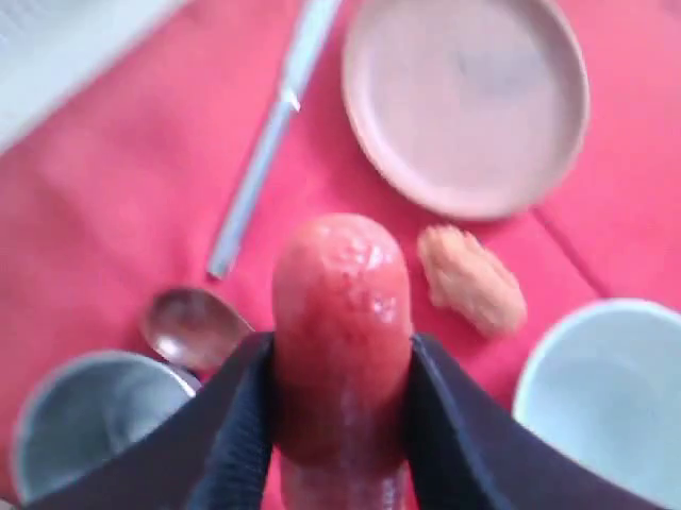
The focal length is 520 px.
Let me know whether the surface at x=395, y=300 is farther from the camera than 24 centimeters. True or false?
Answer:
false
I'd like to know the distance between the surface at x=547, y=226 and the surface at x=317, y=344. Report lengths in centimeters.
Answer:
26.3
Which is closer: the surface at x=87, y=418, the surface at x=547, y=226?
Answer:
surface at x=87, y=418
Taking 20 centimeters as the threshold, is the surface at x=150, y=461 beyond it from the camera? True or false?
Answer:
false
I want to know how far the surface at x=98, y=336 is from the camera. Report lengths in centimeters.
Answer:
28.8
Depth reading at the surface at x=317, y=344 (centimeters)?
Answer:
9.5
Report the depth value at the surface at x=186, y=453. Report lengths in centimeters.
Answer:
7.0
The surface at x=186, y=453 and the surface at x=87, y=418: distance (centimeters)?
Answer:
21.3
